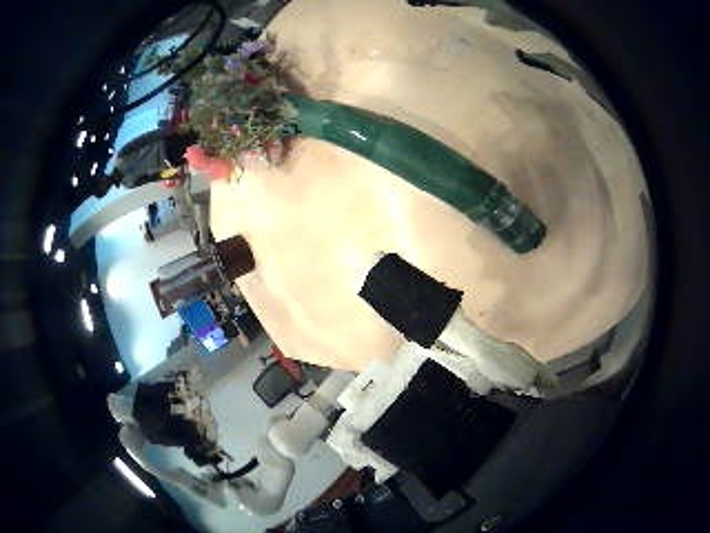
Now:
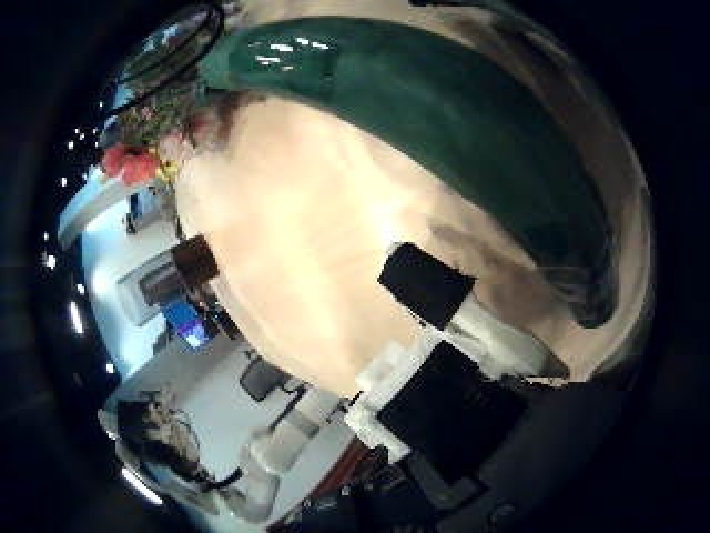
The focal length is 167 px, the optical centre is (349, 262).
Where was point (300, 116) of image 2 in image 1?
[343, 153]
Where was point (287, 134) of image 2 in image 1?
[334, 162]
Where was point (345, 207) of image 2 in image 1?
[369, 203]
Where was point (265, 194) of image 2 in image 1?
[316, 198]
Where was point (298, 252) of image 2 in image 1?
[338, 233]
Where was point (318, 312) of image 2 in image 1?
[348, 277]
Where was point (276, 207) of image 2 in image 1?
[324, 206]
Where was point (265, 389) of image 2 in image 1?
[277, 396]
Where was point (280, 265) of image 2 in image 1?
[322, 246]
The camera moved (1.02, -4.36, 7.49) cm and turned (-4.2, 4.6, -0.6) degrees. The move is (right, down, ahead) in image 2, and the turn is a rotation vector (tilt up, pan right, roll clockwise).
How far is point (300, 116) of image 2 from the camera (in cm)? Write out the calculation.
Same point in image 1: (343, 153)
Lens distortion: too large to triangulate
Depth ≈ 7.6 cm
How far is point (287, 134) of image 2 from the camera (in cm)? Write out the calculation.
Same point in image 1: (334, 162)
Lens distortion: too large to triangulate
Depth ≈ 8.6 cm
